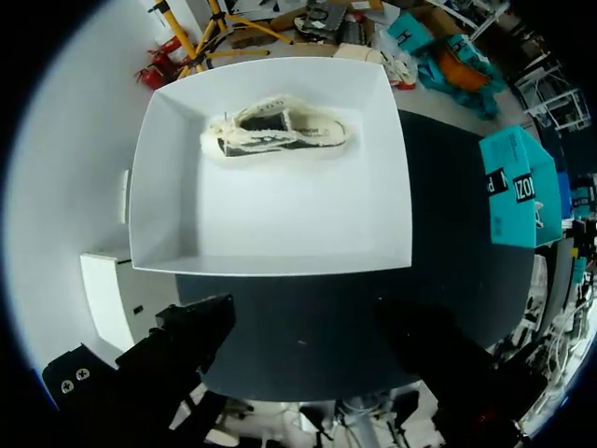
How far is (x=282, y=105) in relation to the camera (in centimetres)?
26.3

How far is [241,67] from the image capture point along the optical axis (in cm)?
20.2

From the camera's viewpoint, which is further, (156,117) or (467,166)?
(467,166)

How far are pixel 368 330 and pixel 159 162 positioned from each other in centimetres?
50.2

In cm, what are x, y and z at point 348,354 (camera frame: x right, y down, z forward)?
(9.3, 26.4, 35.1)

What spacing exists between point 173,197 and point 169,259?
115mm

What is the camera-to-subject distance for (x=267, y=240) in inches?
13.35

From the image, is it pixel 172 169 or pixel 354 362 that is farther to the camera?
pixel 354 362

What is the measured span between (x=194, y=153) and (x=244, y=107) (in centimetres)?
13.4

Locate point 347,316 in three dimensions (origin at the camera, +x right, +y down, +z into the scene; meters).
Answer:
(0.083, 0.169, 0.350)

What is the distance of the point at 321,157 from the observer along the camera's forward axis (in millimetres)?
336

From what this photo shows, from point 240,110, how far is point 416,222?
0.406 m

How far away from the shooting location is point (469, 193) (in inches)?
13.68

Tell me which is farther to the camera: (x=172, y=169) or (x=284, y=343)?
(x=284, y=343)

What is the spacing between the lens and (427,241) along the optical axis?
0.349m

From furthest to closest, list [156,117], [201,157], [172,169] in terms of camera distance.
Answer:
[201,157] → [172,169] → [156,117]

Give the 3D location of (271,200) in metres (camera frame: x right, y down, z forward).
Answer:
(-0.056, -0.051, 0.338)

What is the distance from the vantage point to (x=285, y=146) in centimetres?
28.8

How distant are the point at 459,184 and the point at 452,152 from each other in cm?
7.8

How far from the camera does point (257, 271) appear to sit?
230mm

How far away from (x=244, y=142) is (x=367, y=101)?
231 mm

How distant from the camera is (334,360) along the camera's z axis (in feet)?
1.152

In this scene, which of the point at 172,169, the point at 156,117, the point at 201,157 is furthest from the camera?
the point at 201,157
